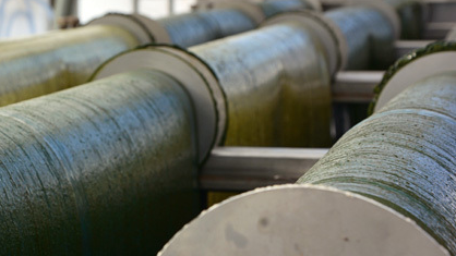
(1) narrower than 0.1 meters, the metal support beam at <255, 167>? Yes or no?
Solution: Yes
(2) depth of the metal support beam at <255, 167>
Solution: Approximately 2.86 meters
